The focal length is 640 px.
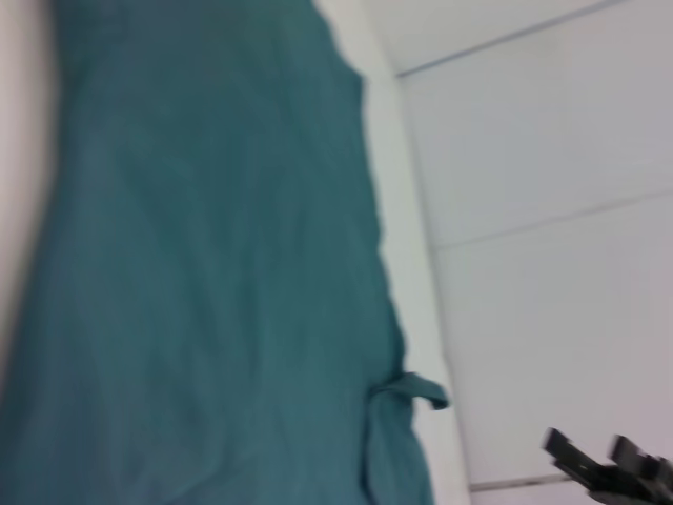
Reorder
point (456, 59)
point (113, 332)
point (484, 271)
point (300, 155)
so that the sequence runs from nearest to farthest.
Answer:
point (113, 332), point (300, 155), point (484, 271), point (456, 59)

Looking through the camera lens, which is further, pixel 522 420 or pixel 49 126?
pixel 522 420

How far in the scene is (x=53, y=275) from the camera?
22.6 centimetres

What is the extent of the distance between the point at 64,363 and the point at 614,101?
1011 mm

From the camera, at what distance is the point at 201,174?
1.187ft

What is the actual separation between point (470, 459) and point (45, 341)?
0.796 meters

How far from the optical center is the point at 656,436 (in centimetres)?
82.4

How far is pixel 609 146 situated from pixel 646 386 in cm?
37.2

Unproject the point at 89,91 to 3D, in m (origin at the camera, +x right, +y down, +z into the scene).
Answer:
(-0.103, -0.072, 0.279)

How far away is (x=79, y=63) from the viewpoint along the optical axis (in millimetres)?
280

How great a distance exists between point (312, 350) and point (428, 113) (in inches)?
32.02

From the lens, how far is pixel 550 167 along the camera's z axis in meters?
1.026

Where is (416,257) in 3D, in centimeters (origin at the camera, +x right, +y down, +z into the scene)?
(13.3, 0.1, 97.1)

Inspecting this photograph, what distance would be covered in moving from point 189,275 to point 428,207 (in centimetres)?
82.1

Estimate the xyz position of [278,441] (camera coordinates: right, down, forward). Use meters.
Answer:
(-0.029, 0.105, 0.365)

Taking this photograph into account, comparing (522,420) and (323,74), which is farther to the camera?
(522,420)

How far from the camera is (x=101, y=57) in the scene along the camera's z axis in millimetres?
297

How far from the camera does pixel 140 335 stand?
0.267 m

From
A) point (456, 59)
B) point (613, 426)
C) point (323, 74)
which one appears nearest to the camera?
point (323, 74)

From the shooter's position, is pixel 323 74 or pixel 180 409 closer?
pixel 180 409

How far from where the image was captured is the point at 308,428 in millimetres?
411

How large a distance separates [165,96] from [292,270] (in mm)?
158

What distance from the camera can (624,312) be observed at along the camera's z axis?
2.938ft
